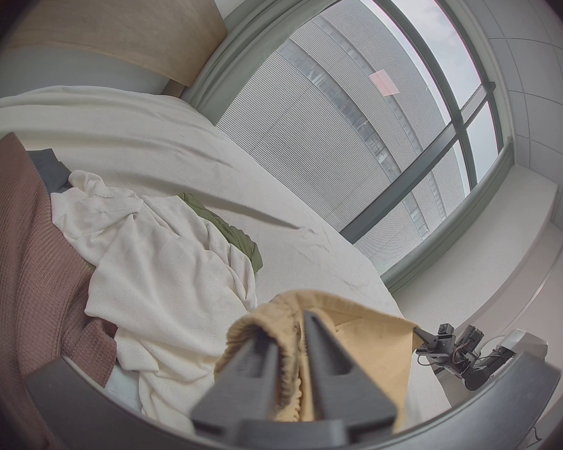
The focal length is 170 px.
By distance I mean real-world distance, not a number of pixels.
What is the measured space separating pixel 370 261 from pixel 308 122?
1.400m

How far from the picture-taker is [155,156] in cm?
27.4

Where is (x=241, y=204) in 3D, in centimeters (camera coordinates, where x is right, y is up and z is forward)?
(-9.6, 5.0, 38.9)

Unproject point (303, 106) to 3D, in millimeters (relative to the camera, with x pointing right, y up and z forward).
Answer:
(135, 776, 950)

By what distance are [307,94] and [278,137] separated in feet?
1.148

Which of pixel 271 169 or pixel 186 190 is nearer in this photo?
pixel 186 190

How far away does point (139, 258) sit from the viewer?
4.45 inches

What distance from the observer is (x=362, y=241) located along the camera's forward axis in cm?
145.1

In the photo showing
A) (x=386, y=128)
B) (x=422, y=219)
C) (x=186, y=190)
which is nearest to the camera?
(x=186, y=190)

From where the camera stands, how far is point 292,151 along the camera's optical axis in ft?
3.575

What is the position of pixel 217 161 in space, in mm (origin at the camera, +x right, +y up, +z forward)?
(-203, 200, 491)

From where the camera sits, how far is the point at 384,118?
1008 mm

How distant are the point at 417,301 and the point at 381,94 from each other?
81.01 inches

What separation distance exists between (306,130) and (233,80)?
552 millimetres

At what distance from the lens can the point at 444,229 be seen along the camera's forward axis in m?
1.275

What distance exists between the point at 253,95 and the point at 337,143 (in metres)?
0.661

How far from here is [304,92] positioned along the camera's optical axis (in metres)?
0.903

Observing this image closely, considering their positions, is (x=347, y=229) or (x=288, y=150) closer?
(x=288, y=150)

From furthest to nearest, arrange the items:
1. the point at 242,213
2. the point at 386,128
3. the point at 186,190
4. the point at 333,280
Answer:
the point at 386,128 > the point at 333,280 > the point at 242,213 > the point at 186,190

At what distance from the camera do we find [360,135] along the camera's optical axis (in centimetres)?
107.6

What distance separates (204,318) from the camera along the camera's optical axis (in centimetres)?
11.6

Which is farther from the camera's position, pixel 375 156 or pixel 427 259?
pixel 427 259

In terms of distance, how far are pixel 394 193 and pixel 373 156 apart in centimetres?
36.4
